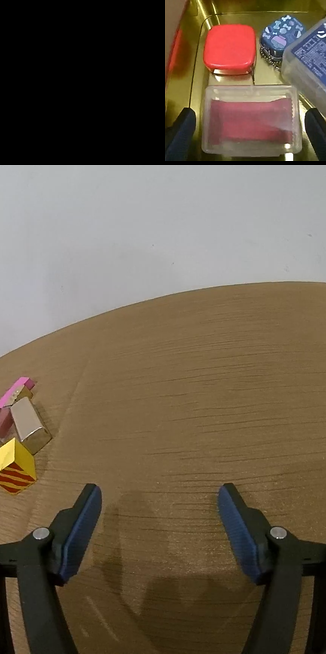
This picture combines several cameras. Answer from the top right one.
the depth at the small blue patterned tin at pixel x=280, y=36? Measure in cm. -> The small blue patterned tin at pixel x=280, y=36 lies at roughly 14.9 centimetres from the camera.
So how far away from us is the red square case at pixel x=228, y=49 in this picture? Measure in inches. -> Seen from the camera, the red square case at pixel x=228, y=49 lies at a depth of 6.1 inches.
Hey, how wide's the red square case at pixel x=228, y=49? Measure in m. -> The estimated width of the red square case at pixel x=228, y=49 is 0.046 metres.
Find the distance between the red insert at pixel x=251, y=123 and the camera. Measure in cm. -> Seen from the camera, the red insert at pixel x=251, y=123 lies at a depth of 12.3 centimetres.
